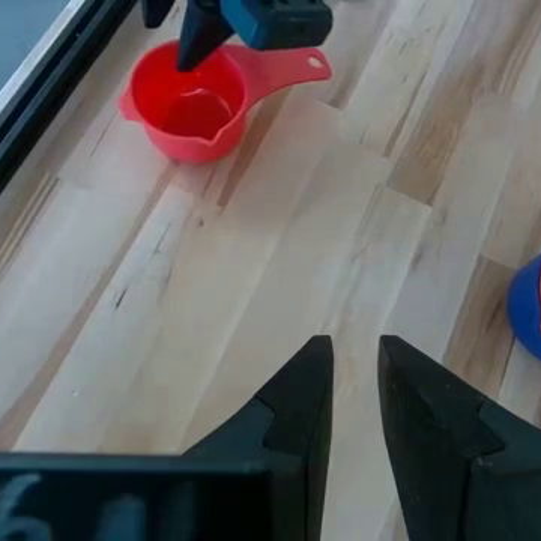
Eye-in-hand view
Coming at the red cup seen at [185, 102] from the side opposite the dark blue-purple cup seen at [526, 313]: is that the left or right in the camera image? left
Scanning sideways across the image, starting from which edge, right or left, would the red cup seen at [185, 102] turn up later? right
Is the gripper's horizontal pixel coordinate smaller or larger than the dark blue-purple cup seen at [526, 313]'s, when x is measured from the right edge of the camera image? larger
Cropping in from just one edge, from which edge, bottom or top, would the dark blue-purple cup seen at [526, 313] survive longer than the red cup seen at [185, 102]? top
